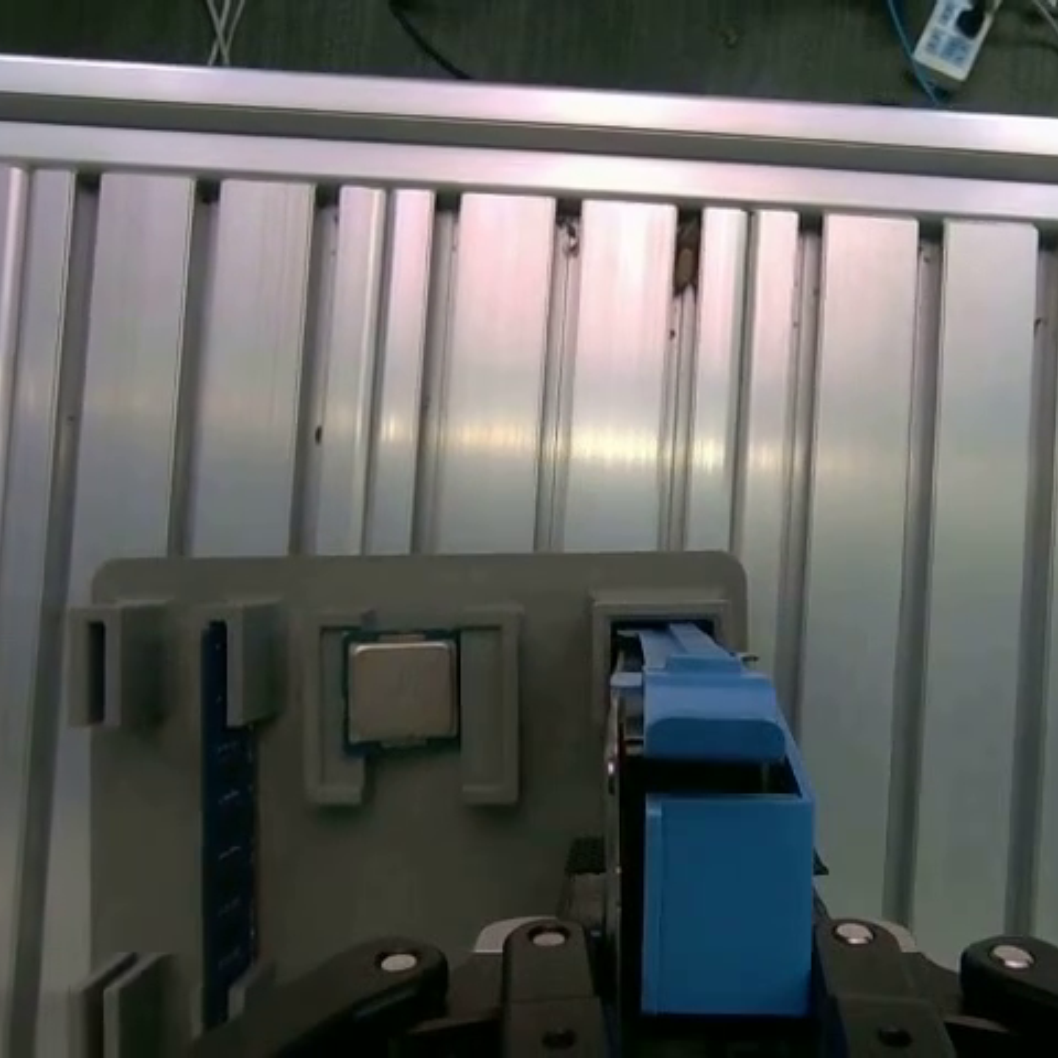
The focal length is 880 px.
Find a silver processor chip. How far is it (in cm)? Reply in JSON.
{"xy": [404, 691], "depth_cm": 26.6}
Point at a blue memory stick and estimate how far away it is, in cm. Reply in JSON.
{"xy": [219, 752], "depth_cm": 25.3}
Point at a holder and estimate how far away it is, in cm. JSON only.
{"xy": [527, 583], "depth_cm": 27.5}
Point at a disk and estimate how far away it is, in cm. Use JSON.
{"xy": [713, 818], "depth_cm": 11.3}
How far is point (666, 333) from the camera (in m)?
0.288
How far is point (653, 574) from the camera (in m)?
0.274
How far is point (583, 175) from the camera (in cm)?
28.9
